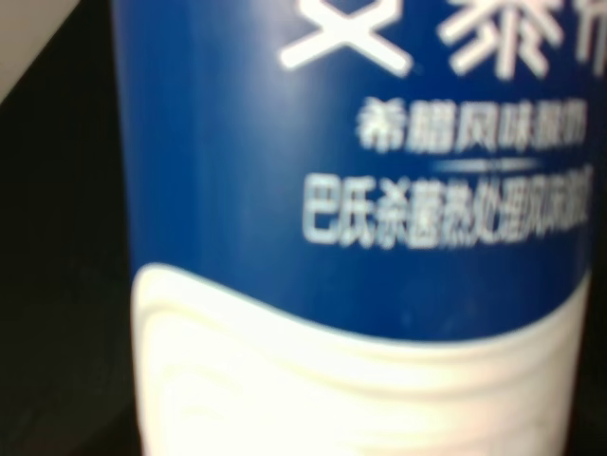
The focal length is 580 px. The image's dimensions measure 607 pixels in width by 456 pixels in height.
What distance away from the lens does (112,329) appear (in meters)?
0.38

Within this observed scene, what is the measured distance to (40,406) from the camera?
0.37m

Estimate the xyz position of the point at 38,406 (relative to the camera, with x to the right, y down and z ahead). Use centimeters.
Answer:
(-16.8, 11.5, 37.0)

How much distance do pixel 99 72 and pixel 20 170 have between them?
0.312 ft

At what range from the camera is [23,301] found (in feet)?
1.31

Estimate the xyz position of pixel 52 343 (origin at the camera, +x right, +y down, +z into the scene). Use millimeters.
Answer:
(-164, 78, 383)

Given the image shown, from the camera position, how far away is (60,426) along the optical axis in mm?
362

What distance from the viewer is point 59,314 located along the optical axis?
38.8cm

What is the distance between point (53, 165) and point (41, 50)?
0.11 meters

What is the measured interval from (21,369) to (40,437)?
47mm

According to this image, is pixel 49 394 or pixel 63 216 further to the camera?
pixel 63 216

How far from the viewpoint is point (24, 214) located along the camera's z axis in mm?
422

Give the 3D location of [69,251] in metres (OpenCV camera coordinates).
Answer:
(-0.161, 0.018, 0.403)

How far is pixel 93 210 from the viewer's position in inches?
16.15

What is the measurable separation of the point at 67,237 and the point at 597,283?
1.111 ft

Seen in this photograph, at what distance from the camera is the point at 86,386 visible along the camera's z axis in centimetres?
36.7

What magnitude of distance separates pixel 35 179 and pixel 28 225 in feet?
0.12

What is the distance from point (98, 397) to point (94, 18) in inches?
11.66

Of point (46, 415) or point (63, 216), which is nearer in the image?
point (46, 415)

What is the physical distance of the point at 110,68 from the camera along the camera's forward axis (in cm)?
44.9
